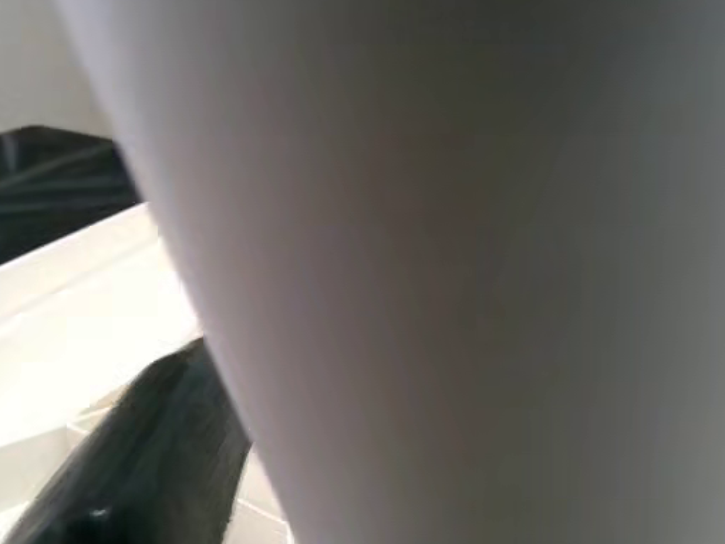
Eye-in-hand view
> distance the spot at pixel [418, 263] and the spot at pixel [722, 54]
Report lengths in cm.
About 2.6 cm
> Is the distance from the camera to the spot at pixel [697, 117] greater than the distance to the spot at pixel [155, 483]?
Nope
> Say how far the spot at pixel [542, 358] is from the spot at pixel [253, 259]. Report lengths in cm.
About 2.6 cm
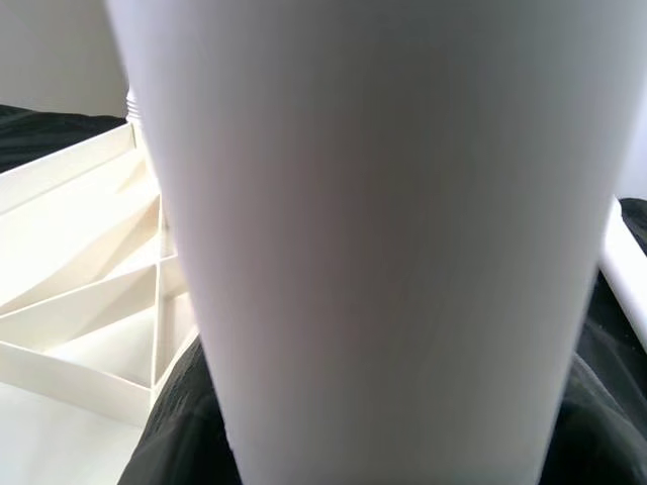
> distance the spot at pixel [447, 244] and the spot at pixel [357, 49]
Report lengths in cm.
About 2.3 cm
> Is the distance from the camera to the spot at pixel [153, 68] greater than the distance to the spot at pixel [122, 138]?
Nope
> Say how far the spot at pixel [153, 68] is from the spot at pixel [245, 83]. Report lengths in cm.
About 1.3 cm
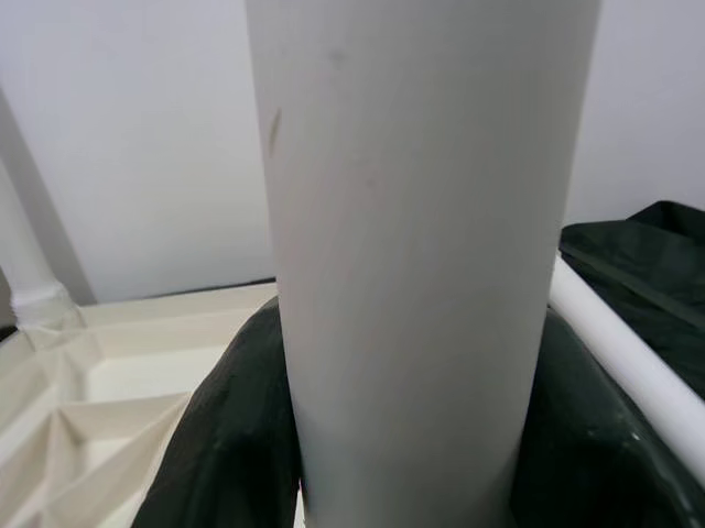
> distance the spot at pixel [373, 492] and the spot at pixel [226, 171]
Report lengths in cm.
About 42.0 cm
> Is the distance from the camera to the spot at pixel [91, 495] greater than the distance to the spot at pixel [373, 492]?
Yep
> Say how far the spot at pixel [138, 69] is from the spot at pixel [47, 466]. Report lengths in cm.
About 33.5 cm
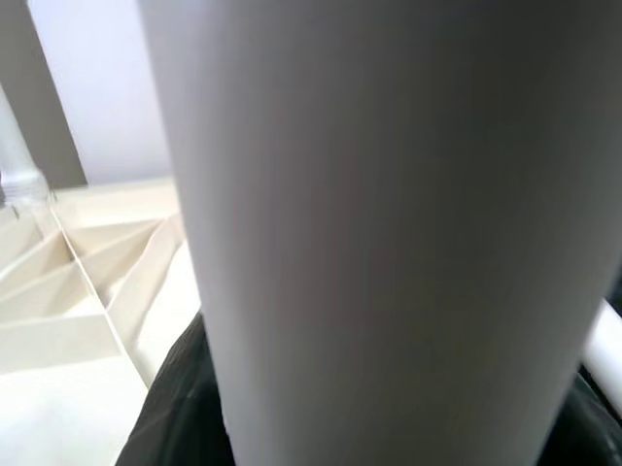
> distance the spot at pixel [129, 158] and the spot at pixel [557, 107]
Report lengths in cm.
About 52.0 cm
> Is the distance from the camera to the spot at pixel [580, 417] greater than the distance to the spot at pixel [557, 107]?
Yep
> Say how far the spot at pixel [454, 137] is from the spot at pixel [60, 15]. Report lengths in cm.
About 53.4 cm
